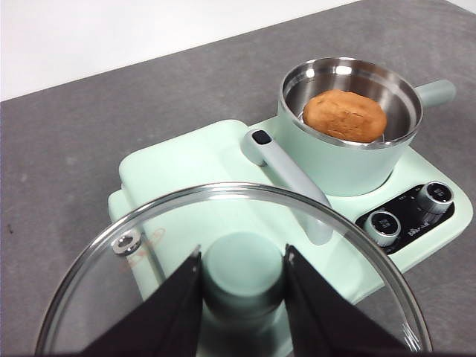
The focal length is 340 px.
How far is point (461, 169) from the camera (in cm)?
50.4
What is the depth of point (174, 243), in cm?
19.0
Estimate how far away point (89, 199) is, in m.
0.453
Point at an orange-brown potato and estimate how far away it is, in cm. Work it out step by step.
Pixel: (343, 117)
Opposite edges: (307, 102), (384, 128)
Span in the image = sqrt((384 - 307)^2 + (128 - 102)^2) = 81 px
Physical span ≈ 8.9 cm
Depth = focal length * physical span / span in the image = 340 * 8.9 / 81 = 37.4 cm
